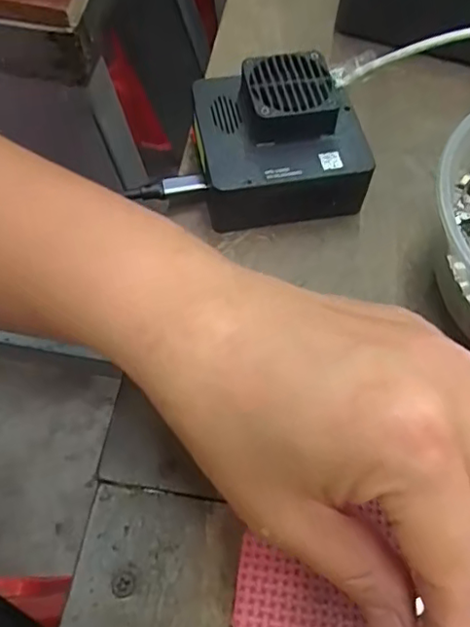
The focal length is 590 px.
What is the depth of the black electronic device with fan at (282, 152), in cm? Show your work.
Opposite edges: (197, 150), (361, 128)
Actual size ≈ 8.2 cm
Size in the image = √((361 − 197)² + (150 − 128)²) = 165 px
Depth = focal length × actual size / size in the image = 590 × 8.2 / 165 = 29.3 cm
